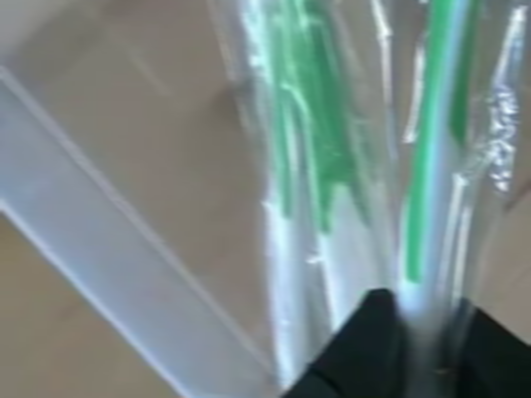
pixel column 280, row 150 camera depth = 17 cm
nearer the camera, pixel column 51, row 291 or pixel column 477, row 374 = pixel column 477, row 374
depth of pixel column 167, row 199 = 18 cm
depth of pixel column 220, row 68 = 18 cm
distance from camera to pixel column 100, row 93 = 18 cm
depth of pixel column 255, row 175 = 18 cm
